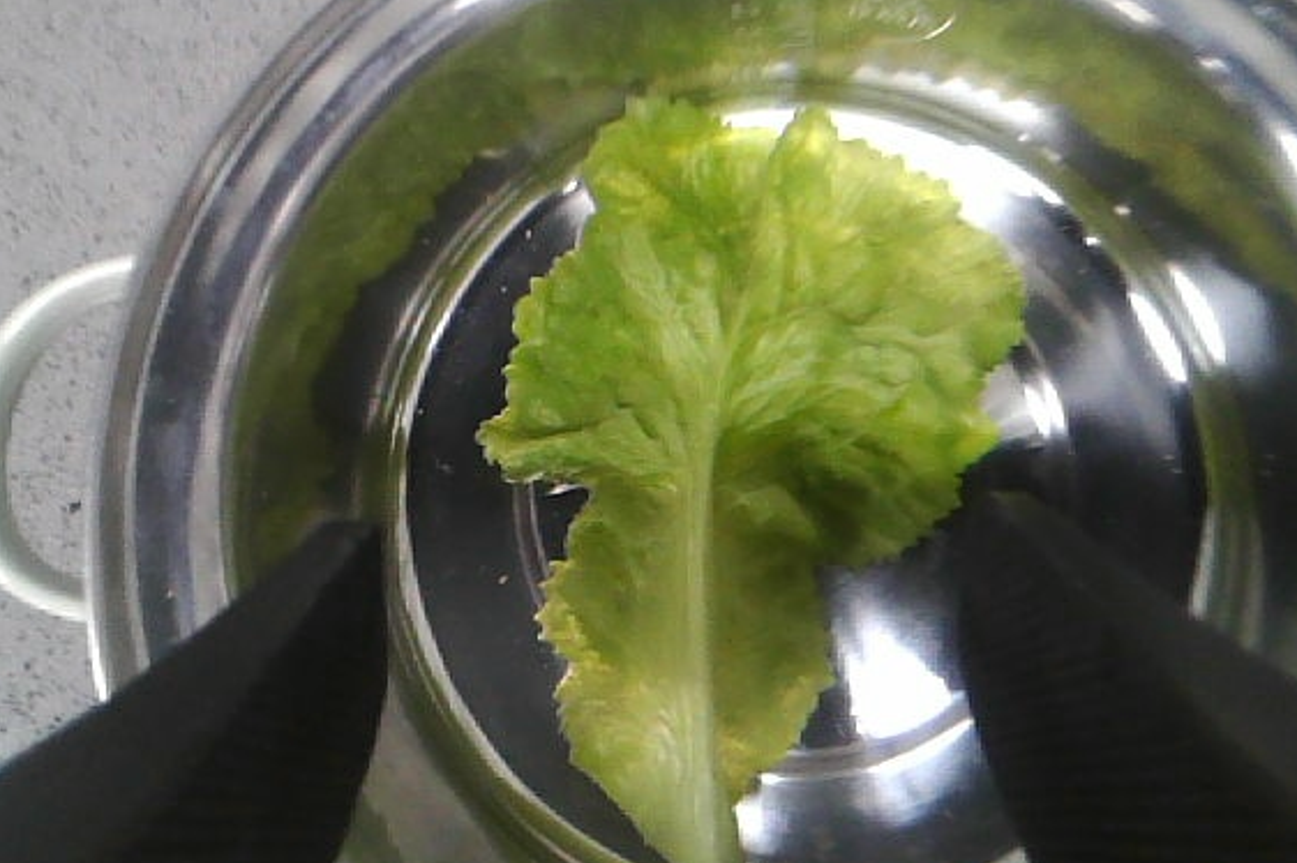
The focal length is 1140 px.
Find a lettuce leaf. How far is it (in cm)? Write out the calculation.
Location: (765, 342)
Edges: (561, 704), (873, 152)
Apparent size = sqrt((873 - 561)**2 + (704 - 152)**2) = 634 px
Actual size ~ 14.4 cm
Depth = focal length * actual size / apparent size = 1140 * 14.4 / 634 = 25.9 cm
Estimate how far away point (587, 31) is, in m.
0.244
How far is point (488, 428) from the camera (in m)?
0.275
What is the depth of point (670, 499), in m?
0.247
